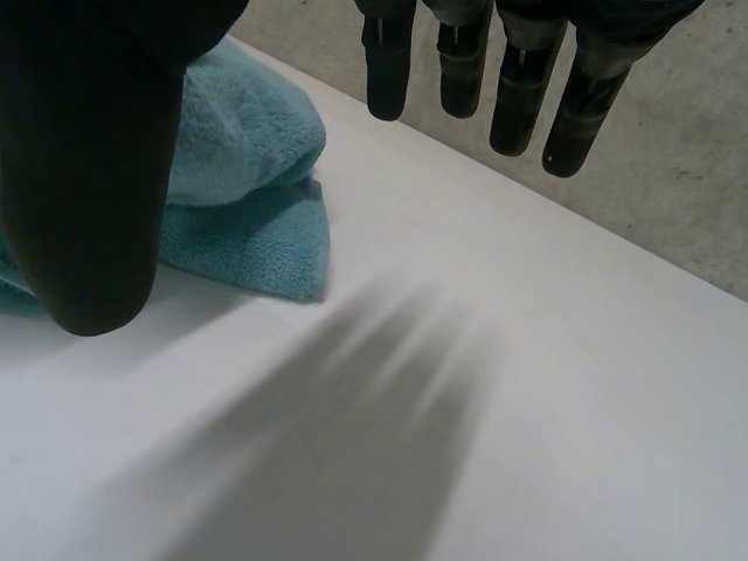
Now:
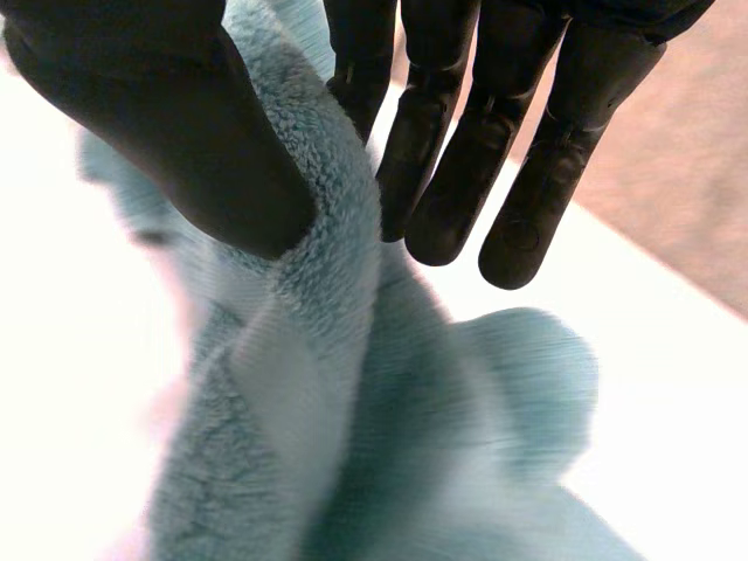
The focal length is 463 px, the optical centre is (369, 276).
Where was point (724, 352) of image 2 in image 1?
[440, 175]
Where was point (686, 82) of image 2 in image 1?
out of view
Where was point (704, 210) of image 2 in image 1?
[422, 71]
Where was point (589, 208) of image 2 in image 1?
[344, 88]
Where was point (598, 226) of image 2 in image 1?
[349, 100]
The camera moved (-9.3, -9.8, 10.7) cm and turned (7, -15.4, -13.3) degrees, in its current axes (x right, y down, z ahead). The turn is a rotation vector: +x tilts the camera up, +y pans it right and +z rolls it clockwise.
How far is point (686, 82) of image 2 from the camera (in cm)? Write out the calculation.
In image 1: out of view, so can't triangulate
Depth ≈ 56.8 cm
